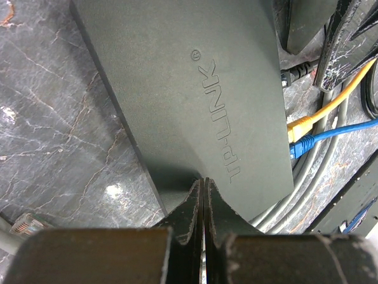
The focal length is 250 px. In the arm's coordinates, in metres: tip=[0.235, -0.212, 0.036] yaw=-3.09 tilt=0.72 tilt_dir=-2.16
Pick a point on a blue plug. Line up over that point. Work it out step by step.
Blue plug: pixel (302, 146)
Spot straight below the gripper: (185, 168)
Gap right in the picture: about 0.094 m
Gap up in the picture: about 0.007 m
Picture right, in the arm's axes = (cos(yaw), sin(yaw)) = (cos(-3.09), sin(-3.09)) = (-0.999, -0.052)
Picture up, in the arm's axes = (-sin(yaw), cos(yaw)) = (0.052, -0.999)
Move = gap right * picture right + gap up * picture up = 0.094 * (-0.999, -0.052) + 0.007 * (0.052, -0.999) = (-0.094, -0.012) m
New position = tip + move = (0.235, -0.212) + (-0.094, -0.012) = (0.141, -0.224) m
Length of the move = sqrt((-0.094)^2 + (-0.012)^2) = 0.095 m
Lined up to begin with (within 0.02 m)? 0.095 >= 0.02, so no
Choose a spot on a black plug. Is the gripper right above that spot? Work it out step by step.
Black plug: pixel (296, 73)
Spot straight below the gripper: (185, 168)
Gap right in the picture: about 0.077 m
Gap up in the picture: about 0.063 m
Picture right, in the arm's axes = (cos(yaw), sin(yaw)) = (cos(-3.09), sin(-3.09)) = (-0.999, -0.052)
Picture up, in the arm's axes = (-sin(yaw), cos(yaw)) = (0.052, -0.999)
Move = gap right * picture right + gap up * picture up = 0.077 * (-0.999, -0.052) + 0.063 * (0.052, -0.999) = (-0.074, -0.067) m
New position = tip + move = (0.235, -0.212) + (-0.074, -0.067) = (0.161, -0.279) m
Length of the move = sqrt((-0.074)^2 + (-0.067)^2) = 0.100 m
Lined up (within 0.02 m)? 0.100 >= 0.02, so no
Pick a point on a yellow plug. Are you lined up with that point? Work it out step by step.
Yellow plug: pixel (299, 129)
Spot straight below the gripper: (185, 168)
Gap right in the picture: about 0.088 m
Gap up in the picture: about 0.021 m
Picture right, in the arm's axes = (cos(yaw), sin(yaw)) = (cos(-3.09), sin(-3.09)) = (-0.999, -0.052)
Picture up, in the arm's axes = (-sin(yaw), cos(yaw)) = (0.052, -0.999)
Move = gap right * picture right + gap up * picture up = 0.088 * (-0.999, -0.052) + 0.021 * (0.052, -0.999) = (-0.087, -0.026) m
New position = tip + move = (0.235, -0.212) + (-0.087, -0.026) = (0.148, -0.238) m
Length of the move = sqrt((-0.087)^2 + (-0.026)^2) = 0.091 m
Lined up (within 0.02 m)? 0.091 >= 0.02, so no
